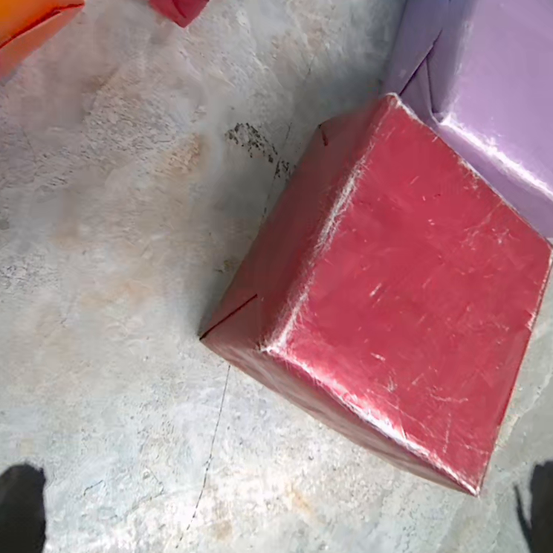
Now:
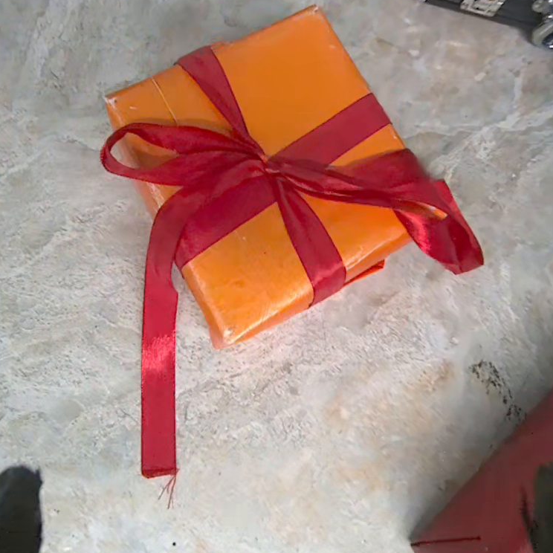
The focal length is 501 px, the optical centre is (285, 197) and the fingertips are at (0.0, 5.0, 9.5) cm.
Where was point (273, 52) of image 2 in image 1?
out of view
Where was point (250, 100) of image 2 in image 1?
out of view
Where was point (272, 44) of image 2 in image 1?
out of view
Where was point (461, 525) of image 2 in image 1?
[240, 293]
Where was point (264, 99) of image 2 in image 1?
out of view
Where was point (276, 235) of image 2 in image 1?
out of view
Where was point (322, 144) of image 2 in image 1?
out of view
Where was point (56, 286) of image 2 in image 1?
out of view
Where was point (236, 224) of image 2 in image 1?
out of view
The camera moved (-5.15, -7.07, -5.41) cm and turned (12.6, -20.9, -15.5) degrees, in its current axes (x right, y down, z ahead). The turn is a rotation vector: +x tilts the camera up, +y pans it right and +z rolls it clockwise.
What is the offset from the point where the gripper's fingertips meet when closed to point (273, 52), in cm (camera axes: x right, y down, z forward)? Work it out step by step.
In image 1: out of view, so can't triangulate
Estimated depth ≈ 28.0 cm
Right of the camera ≈ -0.7 cm
Down from the camera ≈ -7.6 cm
From the fingertips = (right, down, depth) − fingertips = (-0.7, -7.6, 28.0) − (0.0, 5.0, 9.5) = (-0.7, -12.6, 18.5) cm
Would the fingertips close on that exact spot? no
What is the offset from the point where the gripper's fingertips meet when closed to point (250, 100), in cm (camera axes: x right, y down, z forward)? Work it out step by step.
In image 1: out of view, so can't triangulate
Estimated depth ≈ 26.9 cm
Right of the camera ≈ -1.9 cm
Down from the camera ≈ -4.9 cm
From the fingertips = (right, down, depth) − fingertips = (-1.9, -4.9, 26.9) − (0.0, 5.0, 9.5) = (-1.9, -9.9, 17.4) cm
Would the fingertips close on that exact spot? no
